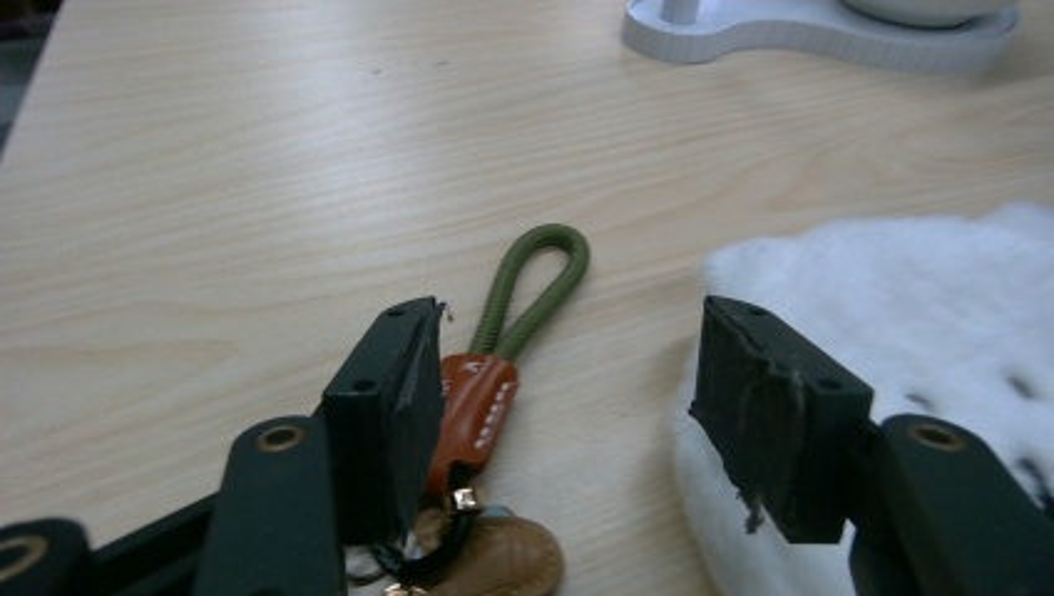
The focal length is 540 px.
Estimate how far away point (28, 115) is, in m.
0.23
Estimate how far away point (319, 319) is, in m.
0.17
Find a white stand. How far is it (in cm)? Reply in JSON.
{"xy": [821, 31], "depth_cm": 29.9}
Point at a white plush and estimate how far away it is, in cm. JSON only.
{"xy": [896, 299], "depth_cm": 14.8}
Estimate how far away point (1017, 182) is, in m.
0.24
